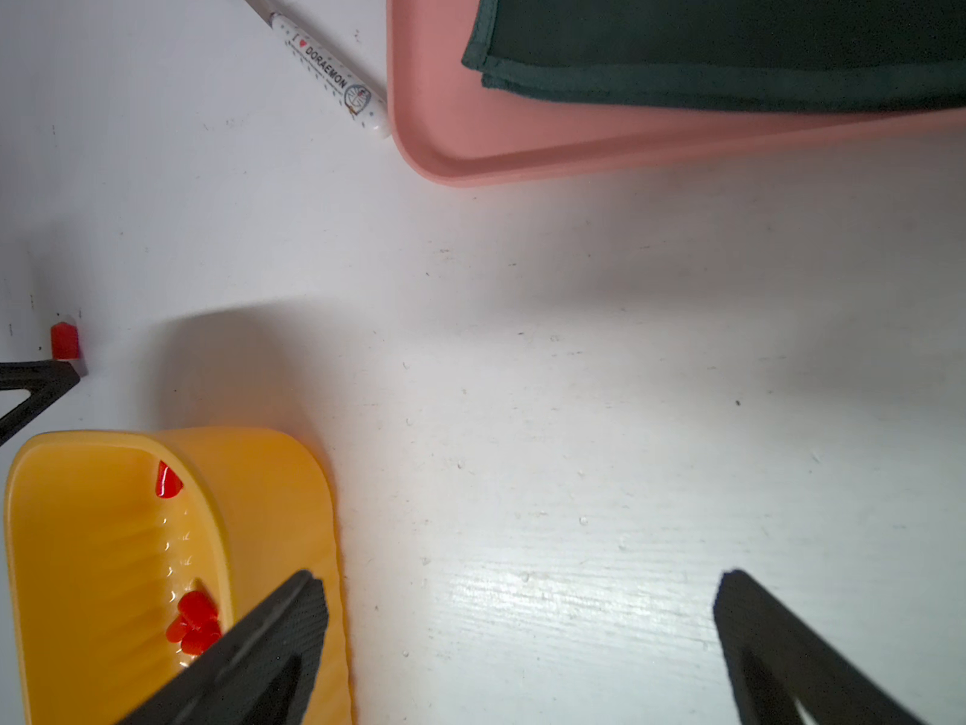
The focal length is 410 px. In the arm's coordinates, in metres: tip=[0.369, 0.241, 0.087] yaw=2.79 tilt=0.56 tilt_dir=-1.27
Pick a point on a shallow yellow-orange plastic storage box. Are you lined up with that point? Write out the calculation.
Shallow yellow-orange plastic storage box: pixel (109, 550)
Spot straight below the gripper: (582, 486)
Gap right in the image ≈ -0.254 m
Gap up in the image ≈ -0.053 m
Image right, in the arm's axes = (cos(yaw), sin(yaw)) = (cos(2.79), sin(2.79)) = (-0.939, 0.344)
Image up, in the arm's axes = (-sin(yaw), cos(yaw)) = (-0.344, -0.939)
Move = gap right · image right + gap up · image up = -0.254 · (-0.939, 0.344) + (-0.053) · (-0.344, -0.939) = (0.257, -0.038) m
New position = tip + move = (0.369, 0.241) + (0.257, -0.038) = (0.626, 0.203) m
Distance to move = √(0.257² + (-0.038)²) = 0.260 m
Lined up (within 0.02 m)? 0.260 ≥ 0.02, so no
